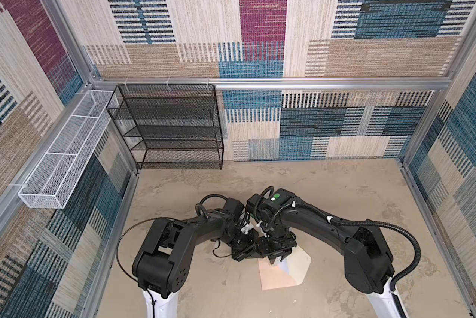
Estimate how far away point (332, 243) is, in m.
0.597
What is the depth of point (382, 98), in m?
1.041
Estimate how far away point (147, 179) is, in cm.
117.9
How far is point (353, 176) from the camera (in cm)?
120.5
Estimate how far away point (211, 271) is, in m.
0.929
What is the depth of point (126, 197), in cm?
118.4
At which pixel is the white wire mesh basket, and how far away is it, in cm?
(83, 127), 87.4 cm
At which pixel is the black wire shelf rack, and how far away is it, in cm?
(163, 126), 111.4 cm
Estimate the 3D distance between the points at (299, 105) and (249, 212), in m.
0.500
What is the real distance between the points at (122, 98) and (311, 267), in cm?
85.0
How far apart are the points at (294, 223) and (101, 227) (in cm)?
74.7
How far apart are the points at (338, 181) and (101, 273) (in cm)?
95.0
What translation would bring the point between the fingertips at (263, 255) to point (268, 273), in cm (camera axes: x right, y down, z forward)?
1.8, 4.9, -3.2
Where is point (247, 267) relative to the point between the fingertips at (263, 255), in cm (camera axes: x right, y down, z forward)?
-5.3, 3.5, -1.3
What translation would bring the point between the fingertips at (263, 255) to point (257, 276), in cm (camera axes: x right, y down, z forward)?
-1.8, 6.0, -3.4
